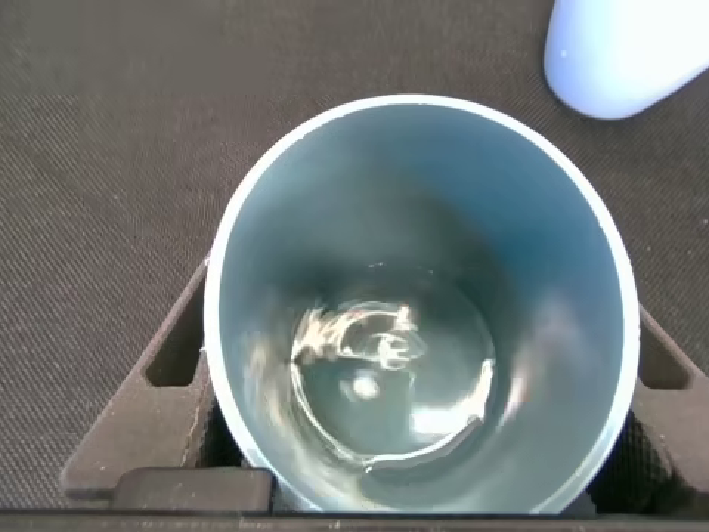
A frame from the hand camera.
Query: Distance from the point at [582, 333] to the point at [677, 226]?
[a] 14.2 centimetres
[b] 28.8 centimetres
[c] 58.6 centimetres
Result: [a] 14.2 centimetres
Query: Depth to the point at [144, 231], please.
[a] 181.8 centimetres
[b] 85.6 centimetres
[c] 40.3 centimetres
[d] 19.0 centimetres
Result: [d] 19.0 centimetres
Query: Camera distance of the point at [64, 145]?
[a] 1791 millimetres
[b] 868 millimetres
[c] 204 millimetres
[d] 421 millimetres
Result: [c] 204 millimetres
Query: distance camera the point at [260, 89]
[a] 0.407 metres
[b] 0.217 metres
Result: [b] 0.217 metres
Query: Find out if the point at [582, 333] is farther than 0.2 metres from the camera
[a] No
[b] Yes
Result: [a] No
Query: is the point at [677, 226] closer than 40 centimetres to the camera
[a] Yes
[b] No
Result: [a] Yes
